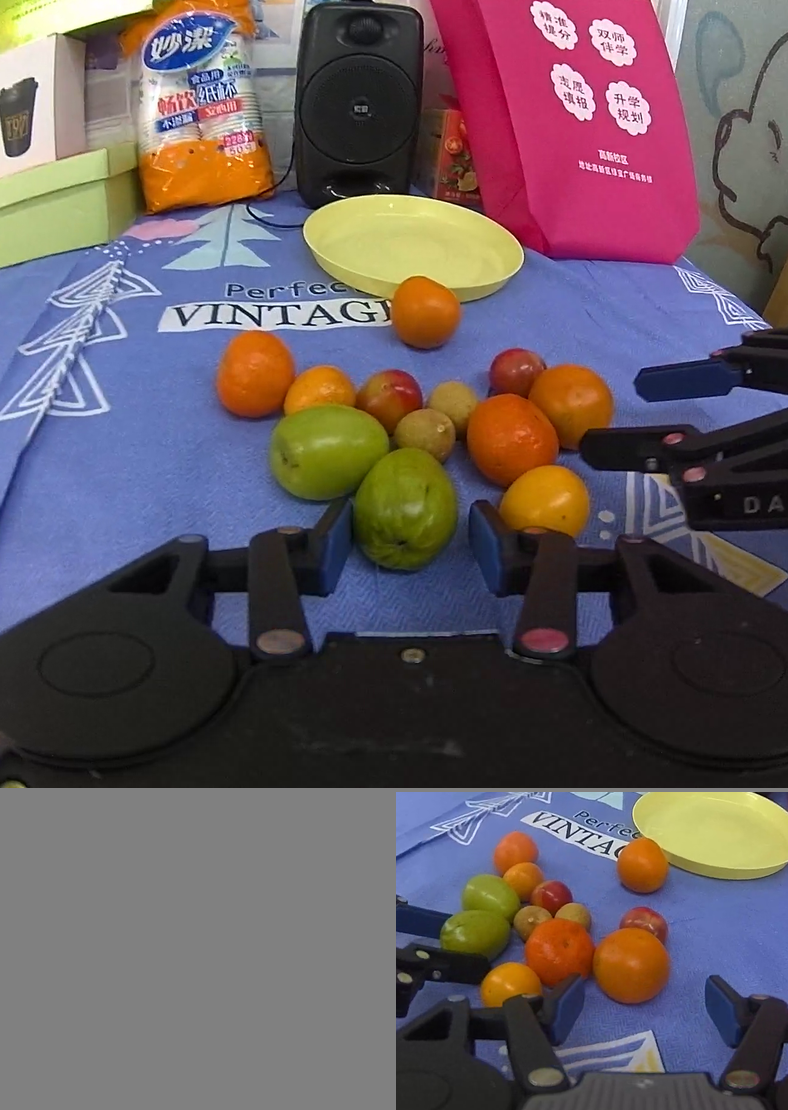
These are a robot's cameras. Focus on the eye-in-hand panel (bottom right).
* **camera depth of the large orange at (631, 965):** 179 millimeters.
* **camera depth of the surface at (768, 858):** 282 millimeters.
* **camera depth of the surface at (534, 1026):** 83 millimeters.
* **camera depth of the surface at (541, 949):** 190 millimeters.
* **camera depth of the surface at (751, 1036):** 71 millimeters.
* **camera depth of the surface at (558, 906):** 239 millimeters.
